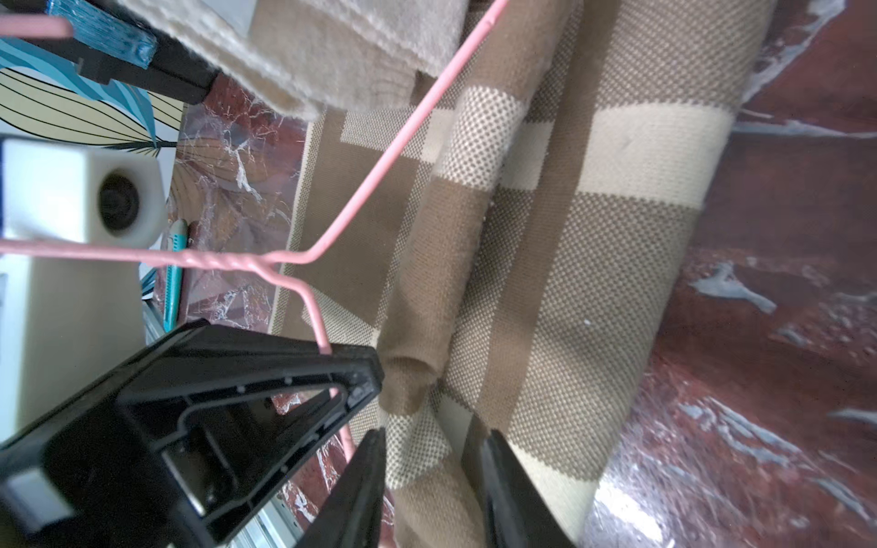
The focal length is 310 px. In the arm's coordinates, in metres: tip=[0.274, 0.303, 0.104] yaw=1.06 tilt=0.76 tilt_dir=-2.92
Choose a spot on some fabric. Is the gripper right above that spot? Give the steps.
Fabric: pixel (500, 267)
Going straight down, the gripper lands at: (505, 391)
Error right in the image ≈ -0.003 m
Error up in the image ≈ 0.057 m
Image right, in the arm's axes = (cos(yaw), sin(yaw)) = (cos(1.06), sin(1.06)) = (0.489, 0.872)
Image up, in the arm's axes = (-sin(yaw), cos(yaw)) = (-0.872, 0.489)
Move = error right · image right + error up · image up = -0.003 · (0.489, 0.872) + 0.057 · (-0.872, 0.489) = (-0.051, 0.025) m
Target = tip + move = (0.274, 0.303) + (-0.051, 0.025) = (0.223, 0.328) m
Distance to move = √((-0.051)² + 0.025²) = 0.057 m
Lined up (within 0.02 m)? 0.057 ≥ 0.02, so no
